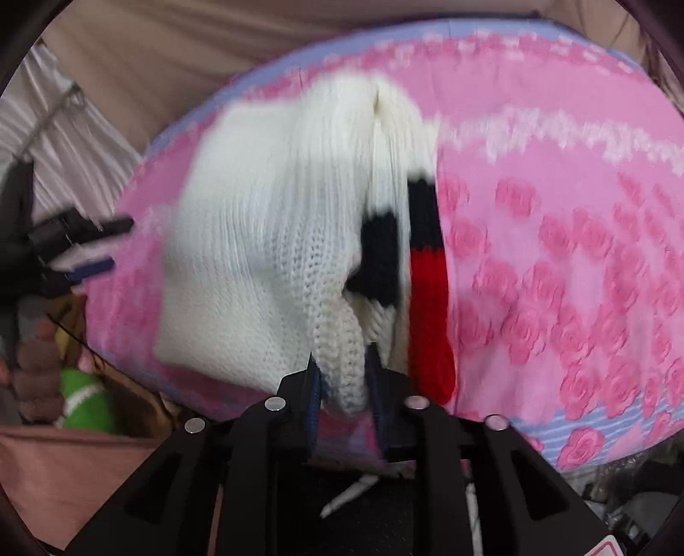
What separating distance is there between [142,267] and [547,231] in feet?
1.616

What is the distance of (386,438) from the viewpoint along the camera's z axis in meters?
0.066

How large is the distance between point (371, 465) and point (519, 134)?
293 mm

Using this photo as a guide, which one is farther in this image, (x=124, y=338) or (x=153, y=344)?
(x=124, y=338)

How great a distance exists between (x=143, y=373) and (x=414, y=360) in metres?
0.310

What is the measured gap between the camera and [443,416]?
0.224 feet

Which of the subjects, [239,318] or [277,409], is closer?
[277,409]

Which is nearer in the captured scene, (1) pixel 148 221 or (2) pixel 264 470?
(2) pixel 264 470

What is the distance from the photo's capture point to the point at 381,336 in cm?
13.3

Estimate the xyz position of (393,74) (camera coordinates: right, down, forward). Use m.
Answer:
(0.069, -0.295, 0.272)

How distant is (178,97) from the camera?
0.583 m

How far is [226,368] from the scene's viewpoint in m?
0.149

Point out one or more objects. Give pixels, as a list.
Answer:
- white knitted sweater (257,239)

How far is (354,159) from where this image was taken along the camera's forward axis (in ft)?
0.450

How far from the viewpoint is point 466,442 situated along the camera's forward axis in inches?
2.49

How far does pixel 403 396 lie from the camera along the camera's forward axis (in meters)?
0.082

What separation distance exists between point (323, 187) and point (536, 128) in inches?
8.73

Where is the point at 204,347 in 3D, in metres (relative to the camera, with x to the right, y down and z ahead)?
(-0.090, 0.039, 0.153)
